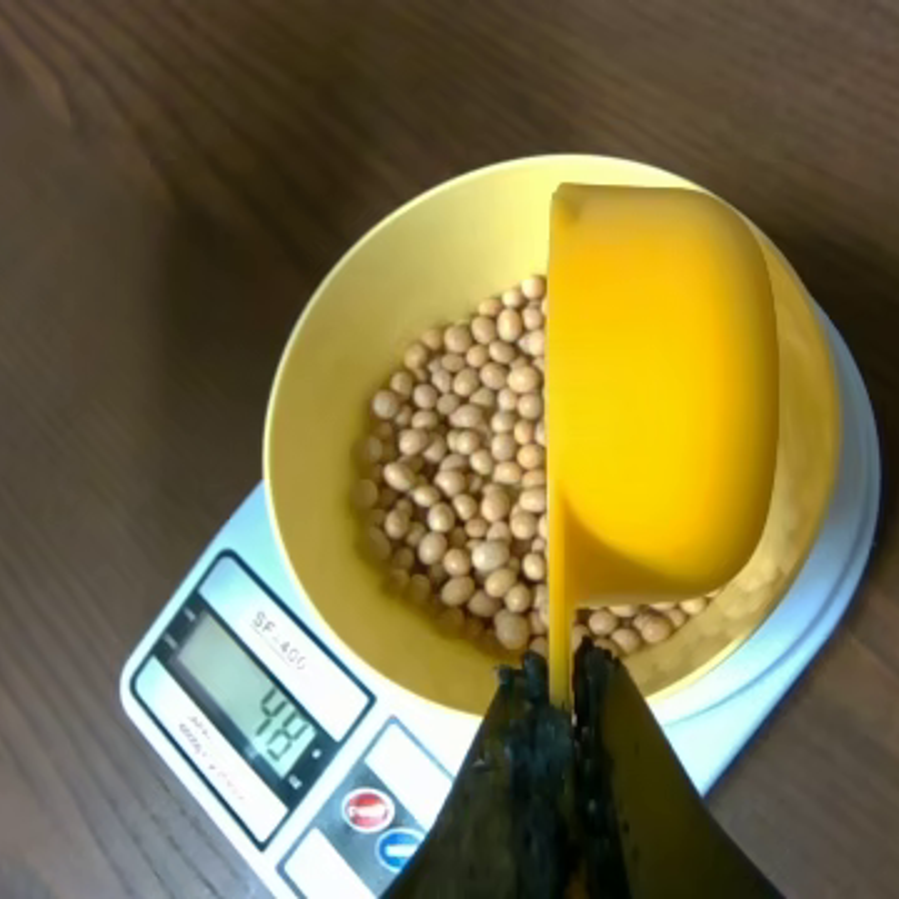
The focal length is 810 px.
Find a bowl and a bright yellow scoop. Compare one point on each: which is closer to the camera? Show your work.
Bowl: at (458, 245), depth ≈ 19.6 cm
Bright yellow scoop: at (663, 320), depth ≈ 10.2 cm
Comparison: 10.2 < 19.6
Closer to the camera: bright yellow scoop
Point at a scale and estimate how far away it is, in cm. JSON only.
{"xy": [313, 757], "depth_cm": 22.5}
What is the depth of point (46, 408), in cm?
30.3
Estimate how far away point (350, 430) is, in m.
0.196
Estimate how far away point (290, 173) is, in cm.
30.4
